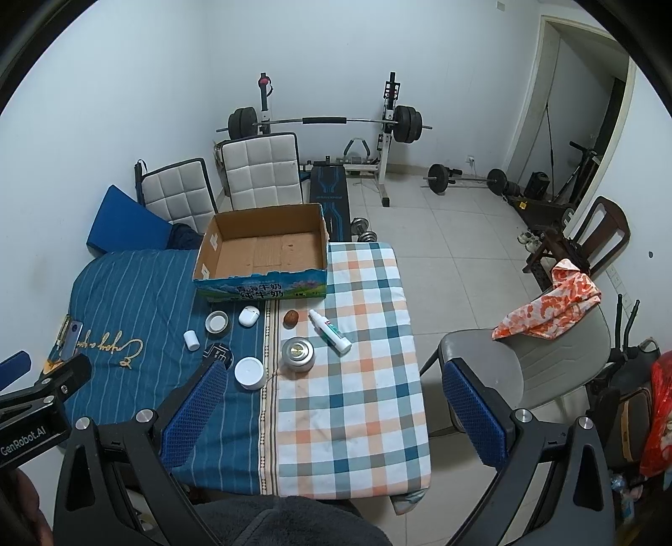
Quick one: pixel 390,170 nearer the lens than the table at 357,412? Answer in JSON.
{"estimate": false}
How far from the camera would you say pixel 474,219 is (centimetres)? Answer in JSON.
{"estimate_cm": 198.4}
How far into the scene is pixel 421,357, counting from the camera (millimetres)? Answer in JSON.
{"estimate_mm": 1272}
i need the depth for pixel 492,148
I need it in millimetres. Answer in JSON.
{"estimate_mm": 2040}
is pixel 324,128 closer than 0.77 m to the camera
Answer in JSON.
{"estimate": false}
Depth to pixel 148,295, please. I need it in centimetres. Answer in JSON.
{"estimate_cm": 62.8}
